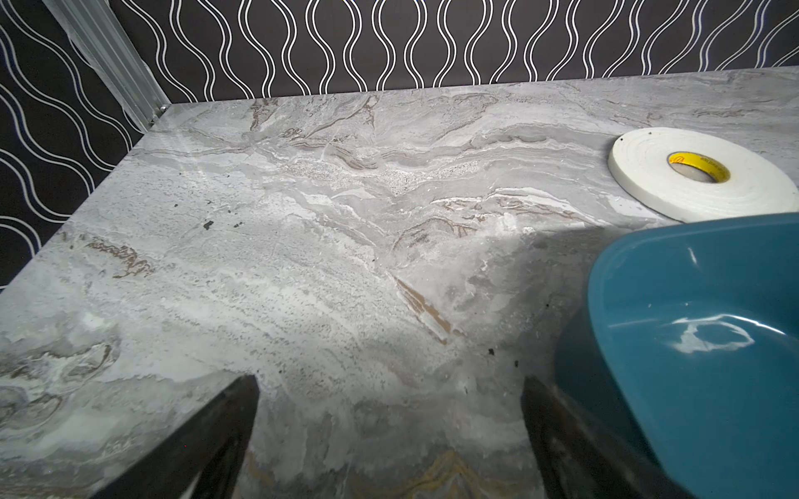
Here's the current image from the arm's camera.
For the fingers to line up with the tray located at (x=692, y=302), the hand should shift 16.4 cm to the right.
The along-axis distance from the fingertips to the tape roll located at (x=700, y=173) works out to 18.1 cm.
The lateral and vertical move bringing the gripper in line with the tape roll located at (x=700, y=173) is 27.2 cm to the right and 2.3 cm up.
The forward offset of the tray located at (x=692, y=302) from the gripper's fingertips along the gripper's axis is 5.8 cm.
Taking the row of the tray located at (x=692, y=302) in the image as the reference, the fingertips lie below it.
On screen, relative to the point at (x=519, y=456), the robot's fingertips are higher.
